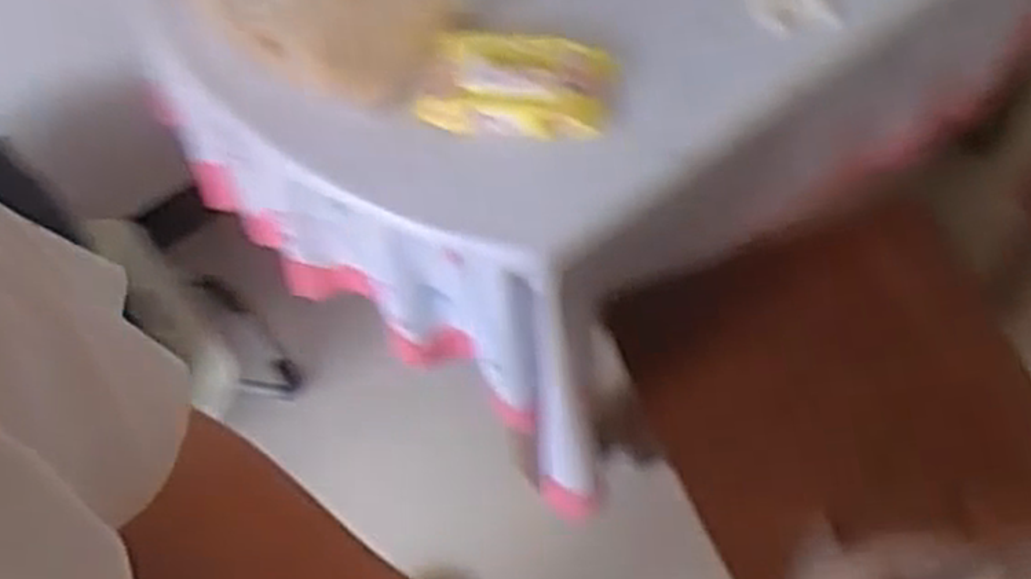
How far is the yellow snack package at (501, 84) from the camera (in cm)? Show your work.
Edges: (414, 100), (609, 115)
Physical size ≈ 19.0 cm
Size in pixels = √((609 − 414)² + (115 − 100)²) = 196 px
Focal length ≈ 1100 px
Depth = focal length × physical size ÷ size in pixels = 1100 × 19.0 ÷ 196 = 106.6 cm
